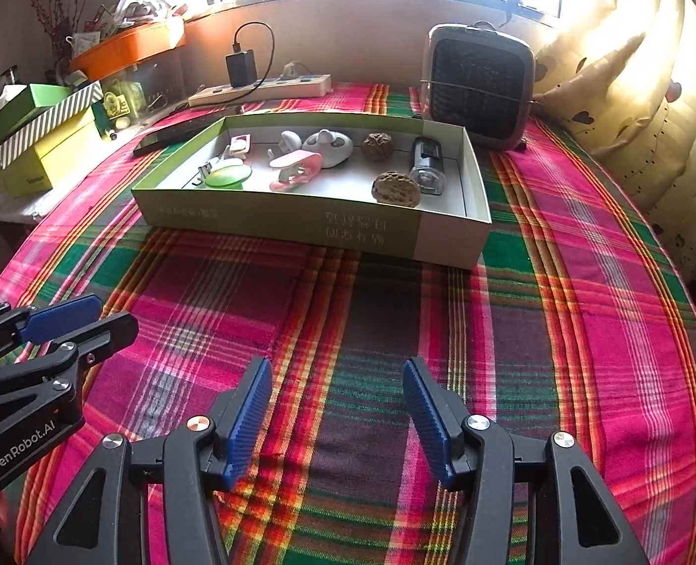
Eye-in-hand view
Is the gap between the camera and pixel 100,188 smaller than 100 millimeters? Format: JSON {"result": false}
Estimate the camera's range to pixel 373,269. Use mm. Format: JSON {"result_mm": 171}
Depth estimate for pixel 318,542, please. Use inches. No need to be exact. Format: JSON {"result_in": 3}
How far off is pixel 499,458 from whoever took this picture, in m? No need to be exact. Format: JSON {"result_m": 0.06}
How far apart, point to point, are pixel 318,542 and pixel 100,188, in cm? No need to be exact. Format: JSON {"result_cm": 41}
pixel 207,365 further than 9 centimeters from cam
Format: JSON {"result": true}
